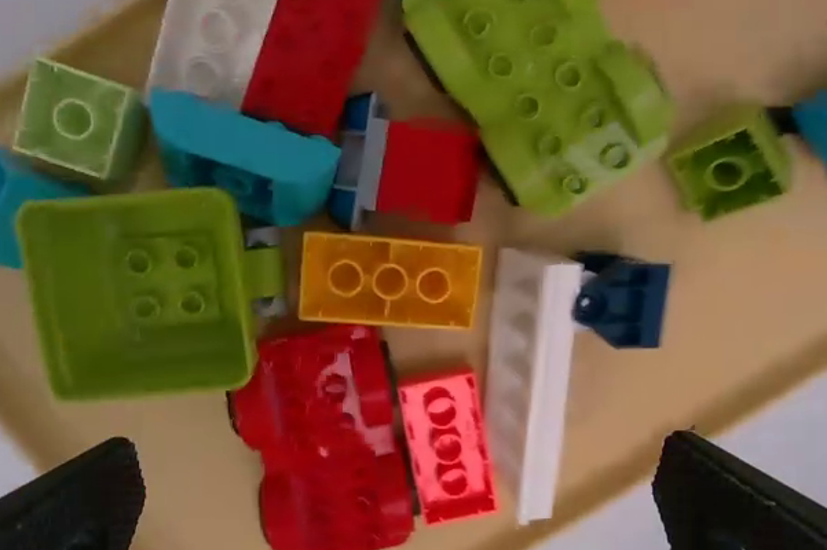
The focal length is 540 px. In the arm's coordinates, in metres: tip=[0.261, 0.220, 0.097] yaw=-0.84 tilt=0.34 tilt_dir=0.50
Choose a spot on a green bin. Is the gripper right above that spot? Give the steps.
Green bin: at (141, 293)
Going straight down, the gripper lands at: (377, 332)
Error right in the picture ≈ -0.079 m
Error up in the picture ≈ 0.017 m
Picture right, in the arm's axes = (cos(yaw), sin(yaw)) = (cos(-0.84), sin(-0.84)) = (0.667, -0.745)
Picture up, in the arm's axes = (-sin(yaw), cos(yaw)) = (0.745, 0.667)
Move = error right · picture right + error up · picture up = -0.079 · (0.667, -0.745) + 0.017 · (0.745, 0.667) = (-0.040, 0.070) m
Goal = tip + move = (0.261, 0.220) + (-0.040, 0.070) = (0.221, 0.290) m
Distance to move = √((-0.040)² + 0.070²) = 0.081 m
Lined up (within 0.02 m)? 0.081 ≥ 0.02, so no
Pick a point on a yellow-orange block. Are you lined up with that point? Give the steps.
Yellow-orange block: at (388, 279)
Going straight down, the gripper lands at: (377, 332)
Error right in the picture ≈ 0.005 m
Error up in the picture ≈ 0.019 m
Picture right, in the arm's axes = (cos(yaw), sin(yaw)) = (cos(-0.84), sin(-0.84)) = (0.667, -0.745)
Picture up, in the arm's axes = (-sin(yaw), cos(yaw)) = (0.745, 0.667)
Move = error right · picture right + error up · picture up = 0.005 · (0.667, -0.745) + 0.019 · (0.745, 0.667) = (0.017, 0.009) m
Goal = tip + move = (0.261, 0.220) + (0.017, 0.009) = (0.278, 0.229) m
Distance to move = √(0.017² + 0.009²) = 0.019 m
Lined up (within 0.02 m)? 0.019 < 0.02, so yes
